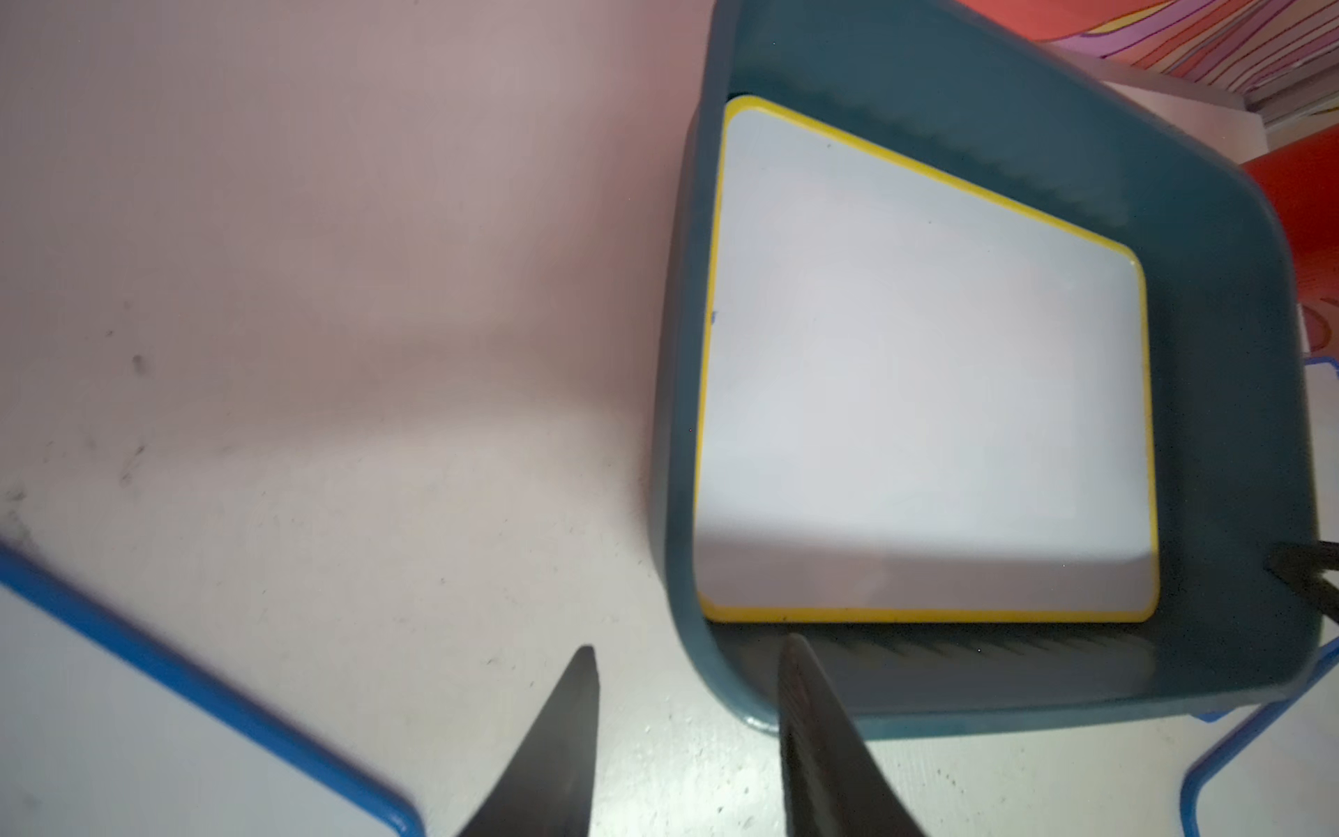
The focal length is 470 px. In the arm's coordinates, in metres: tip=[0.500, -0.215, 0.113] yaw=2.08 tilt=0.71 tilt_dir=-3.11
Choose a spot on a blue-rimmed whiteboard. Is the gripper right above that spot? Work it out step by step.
Blue-rimmed whiteboard: pixel (137, 751)
Where the gripper would land: (583, 587)
Offset right in the image ≈ -0.129 m
Offset up in the image ≈ -0.034 m
Image right, in the arm's axes = (cos(yaw), sin(yaw)) = (cos(2.08), sin(2.08)) = (-0.487, 0.873)
Image up, in the arm's axes = (-sin(yaw), cos(yaw)) = (-0.873, -0.487)
Move = offset right × image right + offset up × image up = -0.129 × (-0.487, 0.873) + (-0.034) × (-0.873, -0.487) = (0.093, -0.096) m
New position = tip + move = (0.500, -0.215) + (0.093, -0.096) = (0.593, -0.311) m
Distance to move = √(0.093² + (-0.096)²) = 0.134 m
Lined up (within 0.02 m)? 0.134 ≥ 0.02, so no
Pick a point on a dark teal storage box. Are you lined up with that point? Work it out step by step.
Dark teal storage box: pixel (913, 74)
Where the gripper would land: (583, 587)
Offset right in the image ≈ 0.131 m
Offset up in the image ≈ 0.204 m
Image right, in the arm's axes = (cos(yaw), sin(yaw)) = (cos(2.08), sin(2.08)) = (-0.487, 0.873)
Image up, in the arm's axes = (-sin(yaw), cos(yaw)) = (-0.873, -0.487)
Move = offset right × image right + offset up × image up = 0.131 × (-0.487, 0.873) + 0.204 × (-0.873, -0.487) = (-0.242, 0.015) m
New position = tip + move = (0.500, -0.215) + (-0.242, 0.015) = (0.258, -0.200) m
Distance to move = √((-0.242)² + 0.015²) = 0.242 m
Lined up (within 0.02 m)? 0.242 ≥ 0.02, so no
